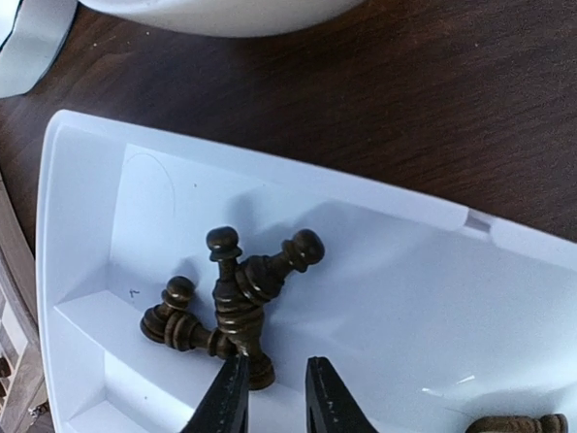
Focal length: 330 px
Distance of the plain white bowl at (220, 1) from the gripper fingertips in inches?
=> 3.9
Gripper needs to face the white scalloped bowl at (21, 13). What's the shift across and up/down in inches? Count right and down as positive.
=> [-5.1, -5.0]
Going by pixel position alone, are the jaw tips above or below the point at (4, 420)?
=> above
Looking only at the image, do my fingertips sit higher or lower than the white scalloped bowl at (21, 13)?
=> lower
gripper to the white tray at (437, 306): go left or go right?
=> right
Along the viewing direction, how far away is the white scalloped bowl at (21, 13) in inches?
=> 4.6
